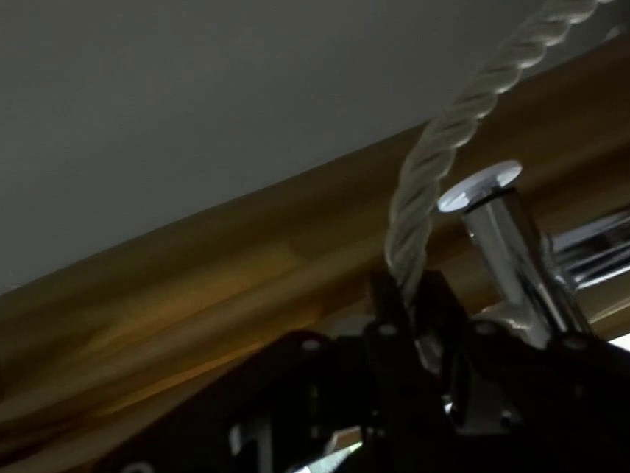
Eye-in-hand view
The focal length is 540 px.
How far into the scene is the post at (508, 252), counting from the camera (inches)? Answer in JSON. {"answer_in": 8.5}
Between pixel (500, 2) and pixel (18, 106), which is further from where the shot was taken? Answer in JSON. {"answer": "pixel (500, 2)"}
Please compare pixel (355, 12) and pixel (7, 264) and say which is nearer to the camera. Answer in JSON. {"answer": "pixel (7, 264)"}
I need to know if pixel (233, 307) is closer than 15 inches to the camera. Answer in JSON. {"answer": false}
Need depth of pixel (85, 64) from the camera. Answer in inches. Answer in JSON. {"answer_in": 44.1}
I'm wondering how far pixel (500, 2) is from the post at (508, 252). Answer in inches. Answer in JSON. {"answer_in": 49.3}
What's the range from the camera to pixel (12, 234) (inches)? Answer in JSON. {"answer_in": 39.7}
